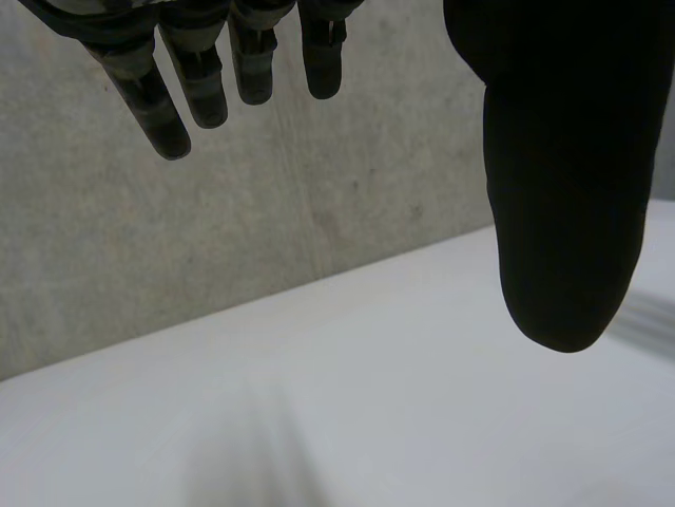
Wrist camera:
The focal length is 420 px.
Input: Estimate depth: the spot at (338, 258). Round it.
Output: 76 cm
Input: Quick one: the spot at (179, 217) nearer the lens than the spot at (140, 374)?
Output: nope
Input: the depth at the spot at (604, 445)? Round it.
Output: 30 cm
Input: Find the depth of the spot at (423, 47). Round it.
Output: 72 cm
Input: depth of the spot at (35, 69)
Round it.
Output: 55 cm
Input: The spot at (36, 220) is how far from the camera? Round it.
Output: 59 cm
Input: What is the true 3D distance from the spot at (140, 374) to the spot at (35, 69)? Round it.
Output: 43 cm
